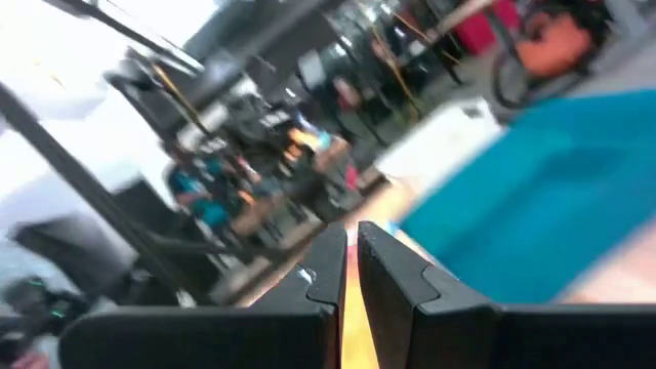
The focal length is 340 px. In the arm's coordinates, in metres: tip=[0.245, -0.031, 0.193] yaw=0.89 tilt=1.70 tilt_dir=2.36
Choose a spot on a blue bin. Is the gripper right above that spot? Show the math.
Blue bin: pixel (551, 196)
Where the gripper would land: below the image
Error right in the image ≈ 0.153 m
Error up in the image ≈ 0.236 m
Image right, in the arm's axes = (cos(yaw), sin(yaw)) = (cos(0.89), sin(0.89)) = (0.629, 0.777)
Image up, in the arm's axes = (-sin(yaw), cos(yaw)) = (-0.777, 0.629)
Move = error right * image right + error up * image up = 0.153 * (0.629, 0.777) + 0.236 * (-0.777, 0.629) = (-0.087, 0.267) m
New position = tip + move = (0.245, -0.031) + (-0.087, 0.267) = (0.158, 0.236) m
Distance to move = sqrt((-0.087)^2 + 0.267^2) = 0.281 m
Lined up (within 0.02 m)? 0.281 >= 0.02, so no
